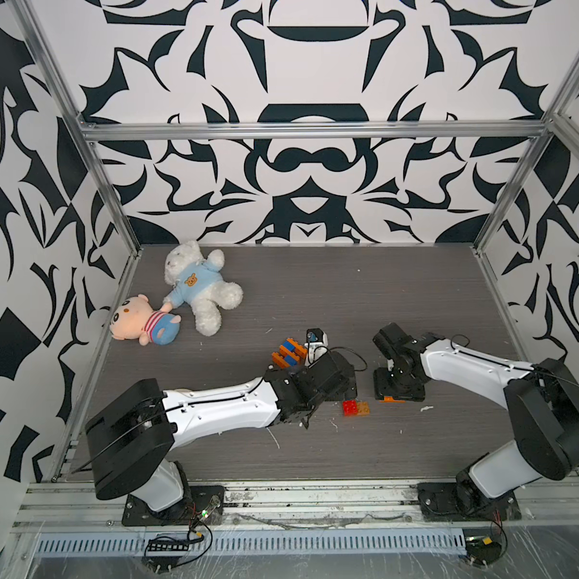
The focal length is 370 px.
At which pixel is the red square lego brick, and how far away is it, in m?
(350, 407), 0.857 m
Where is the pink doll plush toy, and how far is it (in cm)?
(135, 318), 94.7 cm
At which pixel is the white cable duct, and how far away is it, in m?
(131, 543), 0.713 m
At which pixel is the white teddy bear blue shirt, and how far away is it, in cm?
(196, 279), 102.4 cm
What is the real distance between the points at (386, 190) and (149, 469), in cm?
97.2
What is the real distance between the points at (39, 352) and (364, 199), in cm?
94.1
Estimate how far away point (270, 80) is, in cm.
87.1
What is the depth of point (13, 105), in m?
0.738
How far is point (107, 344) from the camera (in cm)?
103.1
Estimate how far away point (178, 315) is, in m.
0.987
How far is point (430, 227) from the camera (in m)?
1.223
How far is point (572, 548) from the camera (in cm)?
70.8
